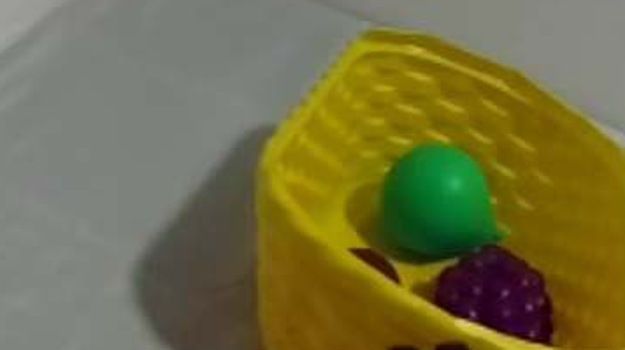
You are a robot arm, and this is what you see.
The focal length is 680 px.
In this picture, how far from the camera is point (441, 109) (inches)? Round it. 17 inches
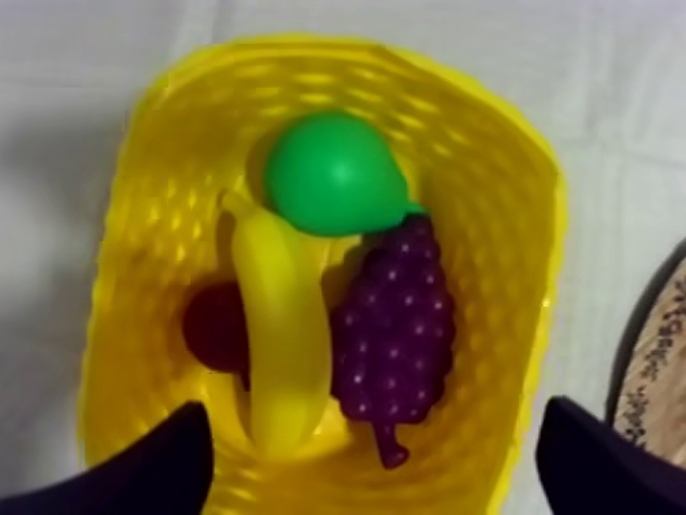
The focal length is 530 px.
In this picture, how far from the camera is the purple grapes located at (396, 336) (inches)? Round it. 11 inches
